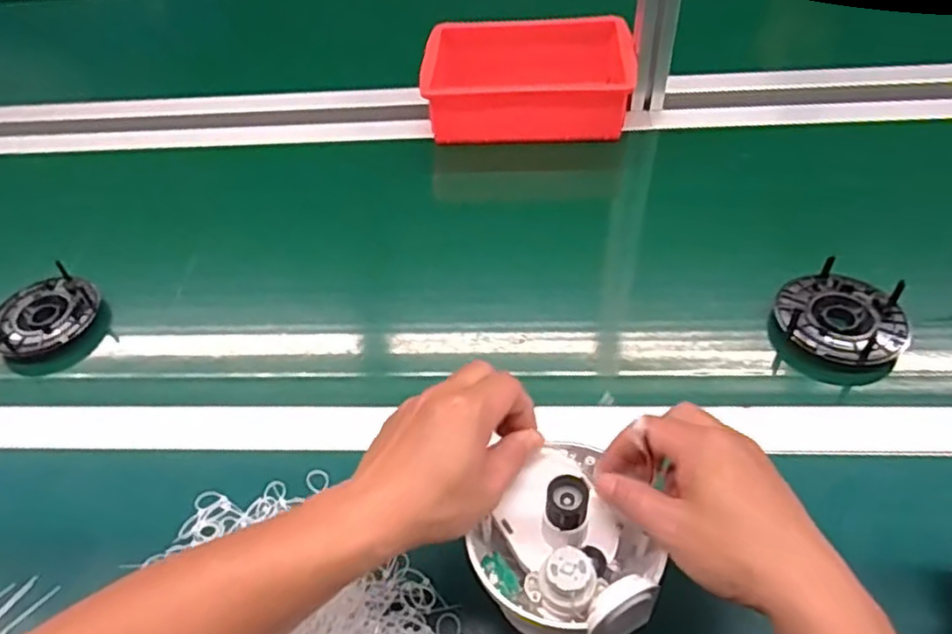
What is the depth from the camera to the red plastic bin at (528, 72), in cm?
81.9
